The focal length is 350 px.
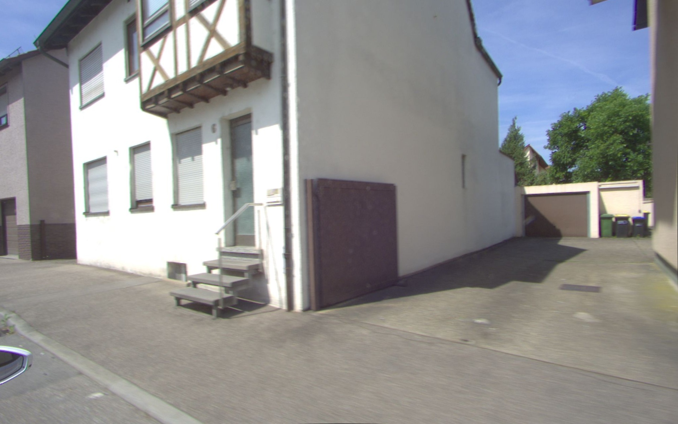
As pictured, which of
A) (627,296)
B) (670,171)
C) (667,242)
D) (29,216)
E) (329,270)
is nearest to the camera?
(329,270)

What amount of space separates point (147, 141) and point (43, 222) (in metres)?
7.98

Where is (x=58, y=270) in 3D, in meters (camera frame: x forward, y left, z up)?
(8.80, 7.12, -1.26)

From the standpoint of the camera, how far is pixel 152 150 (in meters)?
7.42

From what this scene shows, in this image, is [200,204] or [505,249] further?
[505,249]

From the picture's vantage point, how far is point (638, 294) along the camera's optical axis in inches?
227

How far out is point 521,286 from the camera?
21.8ft

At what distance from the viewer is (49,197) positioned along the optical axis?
39.4 ft

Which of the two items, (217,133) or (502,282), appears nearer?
(217,133)

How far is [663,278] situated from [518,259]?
373 cm

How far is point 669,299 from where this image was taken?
5.37 m

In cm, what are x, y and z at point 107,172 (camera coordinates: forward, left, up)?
(924, 618, 116)

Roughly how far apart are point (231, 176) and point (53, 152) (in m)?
10.8

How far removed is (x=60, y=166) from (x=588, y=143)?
130 feet

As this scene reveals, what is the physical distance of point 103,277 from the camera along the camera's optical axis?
300 inches

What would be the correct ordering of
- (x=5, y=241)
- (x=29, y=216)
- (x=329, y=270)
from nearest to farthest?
(x=329, y=270)
(x=29, y=216)
(x=5, y=241)

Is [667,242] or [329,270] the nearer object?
[329,270]

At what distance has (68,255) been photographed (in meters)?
12.8

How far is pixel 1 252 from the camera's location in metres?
13.9

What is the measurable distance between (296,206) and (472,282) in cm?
413

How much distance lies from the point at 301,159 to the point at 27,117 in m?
12.6

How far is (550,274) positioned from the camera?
26.4 ft

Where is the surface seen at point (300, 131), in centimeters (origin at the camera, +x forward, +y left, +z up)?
(491, 55, 118)
